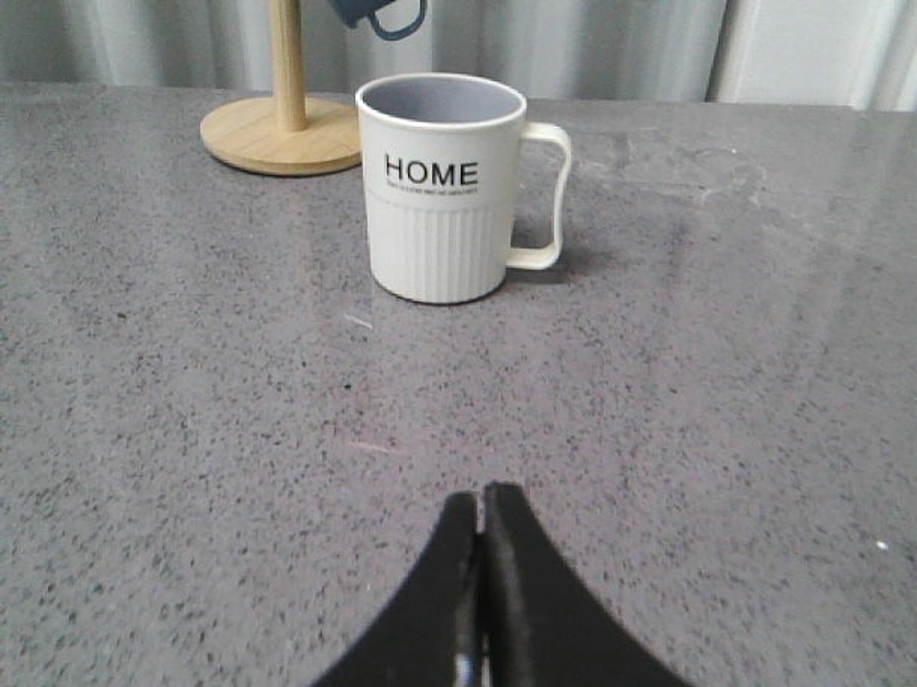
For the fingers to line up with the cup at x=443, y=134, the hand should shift 1.6cm left.
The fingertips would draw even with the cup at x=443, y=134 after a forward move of 22.6cm.
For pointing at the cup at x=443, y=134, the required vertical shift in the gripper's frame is up.
